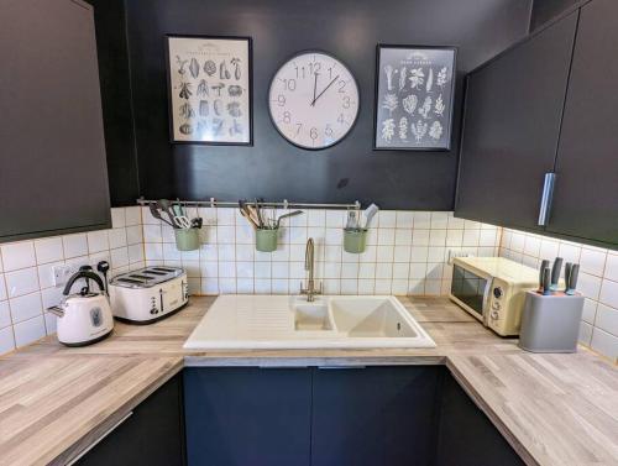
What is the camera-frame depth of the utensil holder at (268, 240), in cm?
152.6
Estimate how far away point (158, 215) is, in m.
1.52
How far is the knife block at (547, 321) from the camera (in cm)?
106.9
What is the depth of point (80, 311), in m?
1.08
